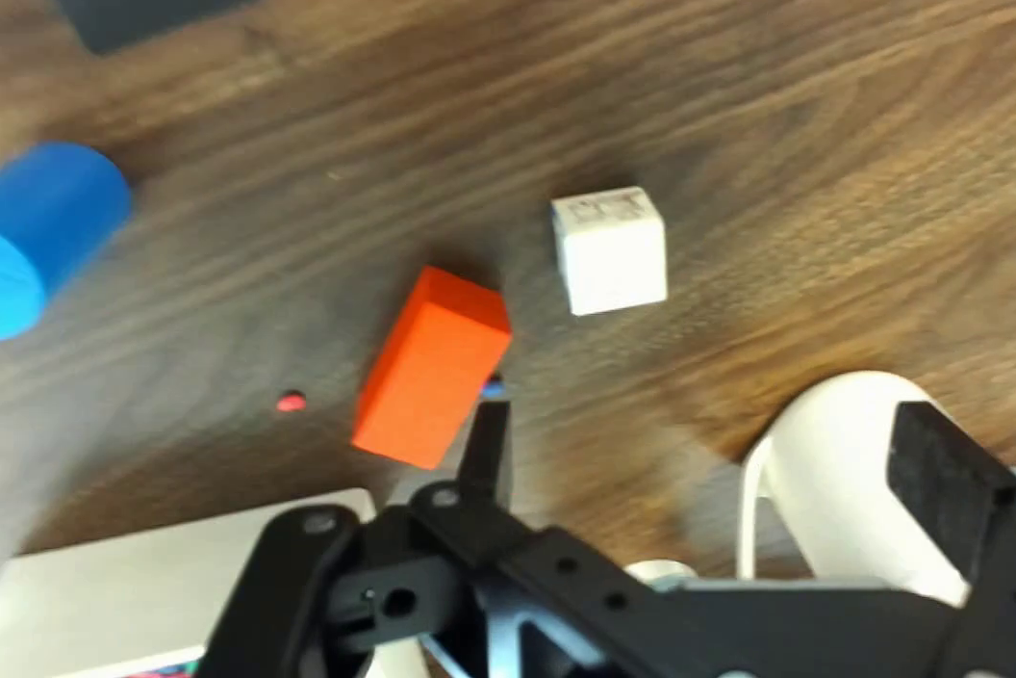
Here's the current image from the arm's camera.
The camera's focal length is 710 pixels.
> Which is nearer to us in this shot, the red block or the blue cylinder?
The blue cylinder
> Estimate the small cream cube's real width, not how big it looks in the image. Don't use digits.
Three centimetres
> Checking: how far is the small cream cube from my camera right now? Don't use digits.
Twenty-two centimetres
